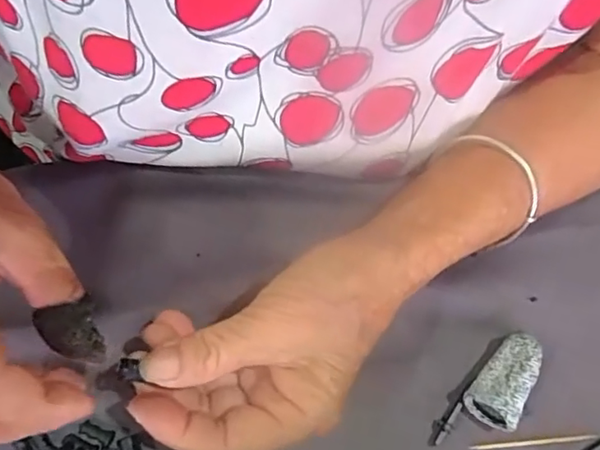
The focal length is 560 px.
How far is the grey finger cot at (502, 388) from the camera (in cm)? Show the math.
Edge pixels: (524, 332), (483, 425)
Real size ~ 4.9 cm
Apparent size = sqrt((524 - 483)**2 + (425 - 332)**2) = 102 px
Distance = focal length * real size / apparent size = 560 * 4.9 / 102 = 26.9 cm
